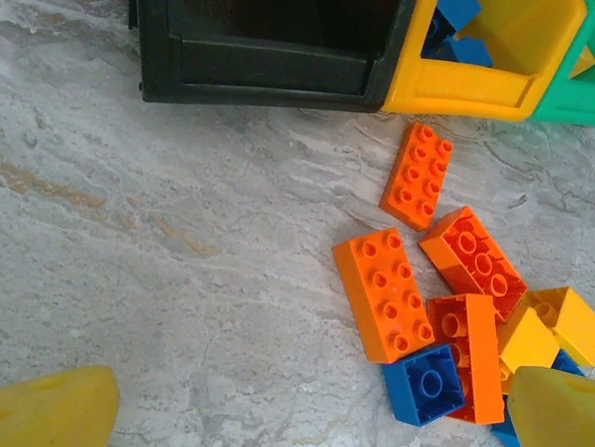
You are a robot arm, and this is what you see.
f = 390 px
Q1. Pushing the blue lego at <424, 385> from its left side in the image, would it travel toward the edge or the middle of the photo? Return JSON.
A1. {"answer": "the edge"}

Q2. Which direction, left or right, would you tug the blue lego at <424, 385> to get it nearer the middle of the image? Return JSON.
A2. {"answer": "left"}

Q3. If the hand sits mid-frame, which side of it, right or left, has less room to spare because of the studded orange brick at <461, 320>? Return JSON.
A3. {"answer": "right"}

